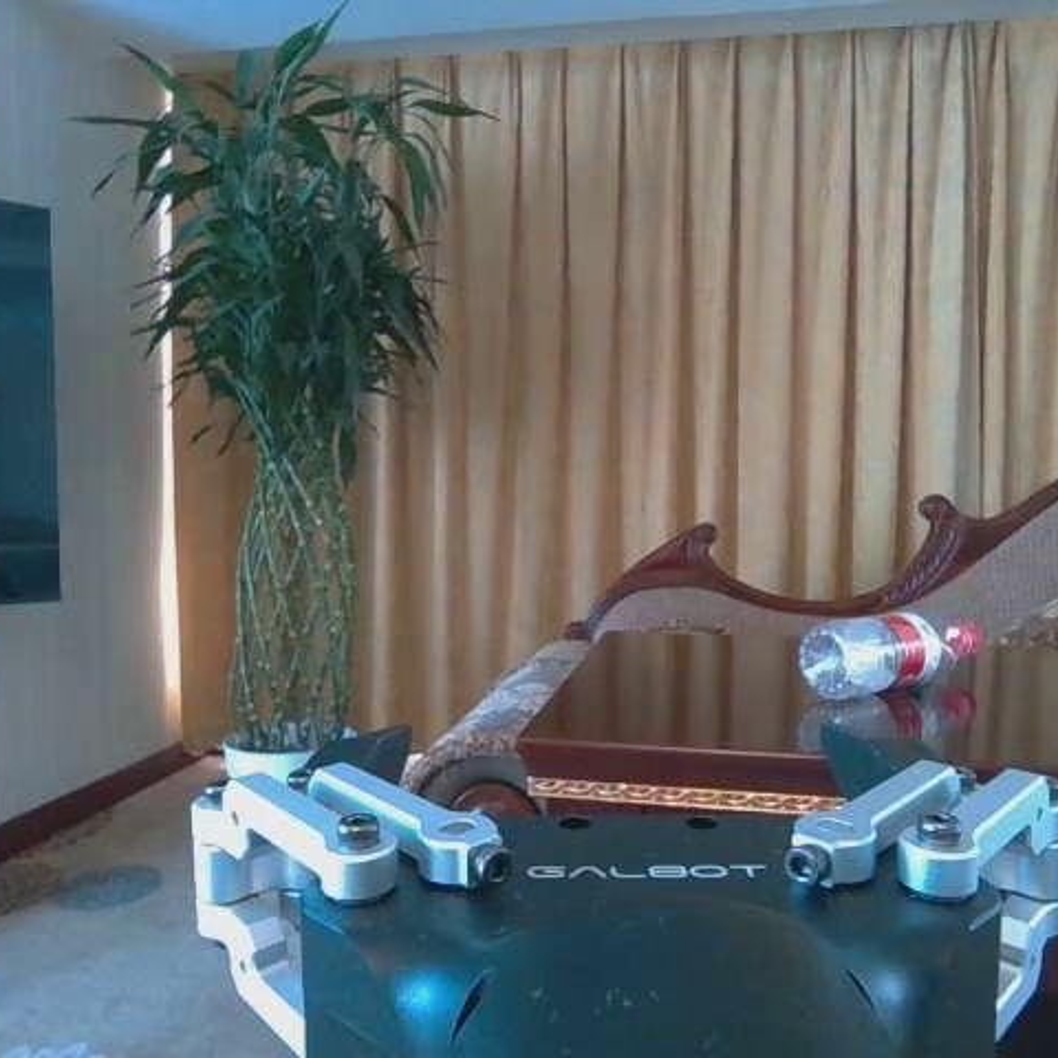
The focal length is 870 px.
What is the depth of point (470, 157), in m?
2.75
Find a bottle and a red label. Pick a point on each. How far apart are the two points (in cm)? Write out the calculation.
Bottle: pixel (867, 655), depth ~ 70.0 cm
Red label: pixel (911, 644), depth ~ 72.5 cm
Offset in the image plane ~ 4.6 cm
Depth offset = 72.5 - 70.0 = 2.5 cm
Straight-line distance = sqrt(offset in the image plane**2 + depth offset**2) = sqrt(4.6**2 + 2.5**2) = 5.2 cm
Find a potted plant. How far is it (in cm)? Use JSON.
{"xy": [289, 287], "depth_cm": 202.6}
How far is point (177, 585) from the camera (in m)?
2.93
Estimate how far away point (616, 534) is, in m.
2.76
